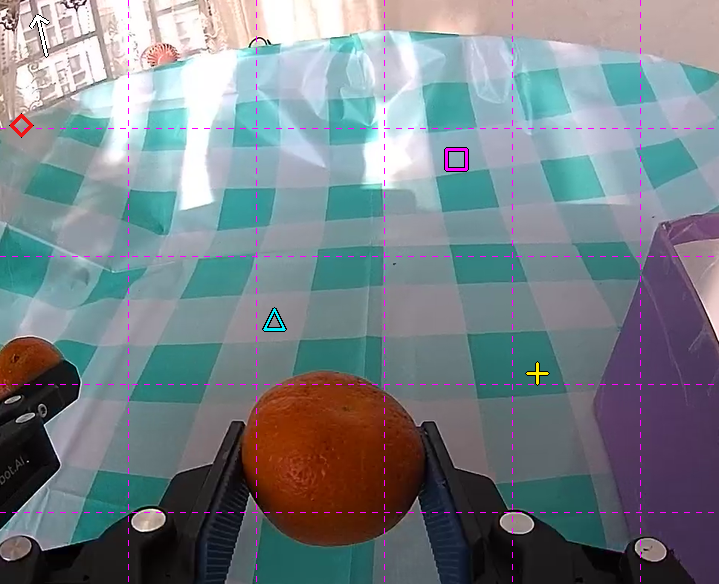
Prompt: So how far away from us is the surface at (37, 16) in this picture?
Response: 0.807 metres

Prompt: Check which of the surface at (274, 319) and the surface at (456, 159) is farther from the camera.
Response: the surface at (456, 159)

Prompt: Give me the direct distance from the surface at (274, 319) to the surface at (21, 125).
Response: 0.397 metres

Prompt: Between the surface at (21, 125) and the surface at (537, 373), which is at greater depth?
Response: the surface at (21, 125)

